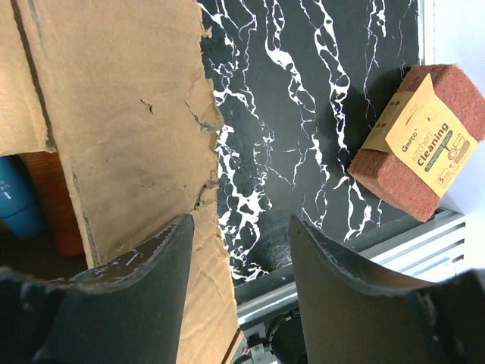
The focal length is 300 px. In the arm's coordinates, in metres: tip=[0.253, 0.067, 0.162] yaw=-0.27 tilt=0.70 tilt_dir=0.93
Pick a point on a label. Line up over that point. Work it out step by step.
Label: at (421, 132)
Spot straight below the gripper: (198, 171)
Offset right in the image ≈ 0.227 m
Offset up in the image ≈ 0.035 m
Image right, in the arm's axes = (cos(yaw), sin(yaw)) = (cos(-0.27), sin(-0.27)) = (0.964, -0.267)
Image up, in the arm's axes = (-sin(yaw), cos(yaw)) = (0.267, 0.964)
Move = offset right × image right + offset up × image up = 0.227 × (0.964, -0.267) + 0.035 × (0.267, 0.964) = (0.228, -0.027) m
New position = tip + move = (0.253, 0.067) + (0.228, -0.027) = (0.481, 0.040) m
Distance to move = √(0.228² + (-0.027)²) = 0.230 m
Lined up to begin with (within 0.02 m)? 0.230 ≥ 0.02, so no
